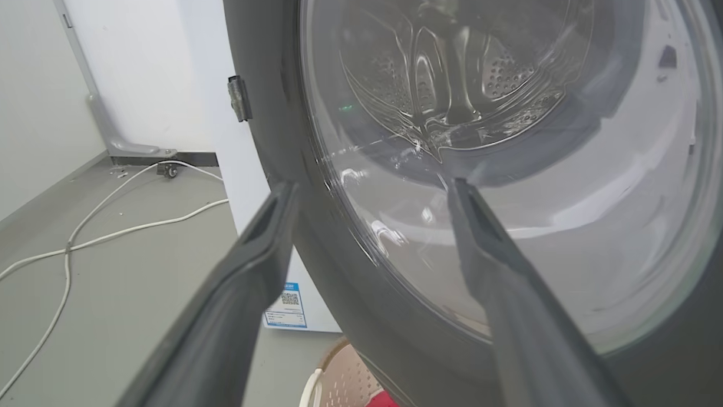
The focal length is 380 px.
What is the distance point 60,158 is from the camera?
40.81 inches

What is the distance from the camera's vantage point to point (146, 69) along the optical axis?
3.458 ft

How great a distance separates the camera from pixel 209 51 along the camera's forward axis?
15.27 inches

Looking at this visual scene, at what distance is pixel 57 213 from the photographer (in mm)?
1060

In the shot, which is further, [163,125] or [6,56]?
[163,125]

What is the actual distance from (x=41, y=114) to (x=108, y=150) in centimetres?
23.2

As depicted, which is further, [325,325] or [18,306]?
[18,306]

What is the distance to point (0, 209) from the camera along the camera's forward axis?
89.9 centimetres

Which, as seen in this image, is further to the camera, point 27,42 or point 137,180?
point 137,180

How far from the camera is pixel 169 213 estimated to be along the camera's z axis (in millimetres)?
1025

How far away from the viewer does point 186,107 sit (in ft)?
3.65

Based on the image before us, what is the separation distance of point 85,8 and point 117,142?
1.281 feet

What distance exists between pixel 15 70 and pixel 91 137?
10.56 inches

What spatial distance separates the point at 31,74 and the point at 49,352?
2.240 ft

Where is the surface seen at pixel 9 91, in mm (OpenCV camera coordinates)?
(-840, -264, 883)

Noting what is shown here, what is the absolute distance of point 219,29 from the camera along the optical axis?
37.0 centimetres

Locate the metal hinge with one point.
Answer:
(239, 97)

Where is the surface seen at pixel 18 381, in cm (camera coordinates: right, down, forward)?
(-58.0, 30.0, 66.0)
